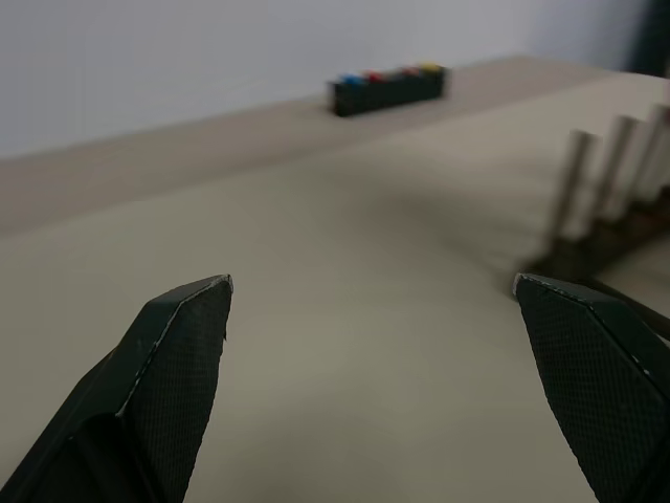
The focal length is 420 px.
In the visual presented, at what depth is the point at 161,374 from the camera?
6.5 centimetres

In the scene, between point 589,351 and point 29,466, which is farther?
point 589,351

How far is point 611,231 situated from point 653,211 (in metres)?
0.044

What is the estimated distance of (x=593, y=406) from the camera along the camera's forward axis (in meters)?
0.073

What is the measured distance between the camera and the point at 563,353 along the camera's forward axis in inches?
3.26

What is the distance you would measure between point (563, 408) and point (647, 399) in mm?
25

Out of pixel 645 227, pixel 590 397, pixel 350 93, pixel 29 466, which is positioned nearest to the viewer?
pixel 29 466

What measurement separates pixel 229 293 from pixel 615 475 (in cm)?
8.5

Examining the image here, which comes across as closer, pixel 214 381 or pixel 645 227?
pixel 214 381

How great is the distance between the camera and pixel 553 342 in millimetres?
87

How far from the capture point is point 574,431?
3.09 inches

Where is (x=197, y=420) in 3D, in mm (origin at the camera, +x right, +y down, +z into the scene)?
(-27, 32, 79)

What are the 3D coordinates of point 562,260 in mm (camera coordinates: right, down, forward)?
(140, 5, 252)

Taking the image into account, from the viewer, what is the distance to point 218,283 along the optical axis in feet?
0.313

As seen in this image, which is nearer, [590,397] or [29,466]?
[29,466]

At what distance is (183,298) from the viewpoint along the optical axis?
7.8 cm

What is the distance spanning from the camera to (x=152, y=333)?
0.067 meters

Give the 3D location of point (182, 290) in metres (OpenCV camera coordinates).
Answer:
(-0.031, 0.008, 0.084)

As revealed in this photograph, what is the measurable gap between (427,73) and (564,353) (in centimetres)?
60.9

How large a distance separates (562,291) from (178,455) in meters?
0.079

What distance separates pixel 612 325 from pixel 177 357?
7.5 cm

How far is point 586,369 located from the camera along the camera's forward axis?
0.244 feet

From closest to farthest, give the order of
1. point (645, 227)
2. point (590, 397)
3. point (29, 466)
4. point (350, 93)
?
point (29, 466) → point (590, 397) → point (645, 227) → point (350, 93)
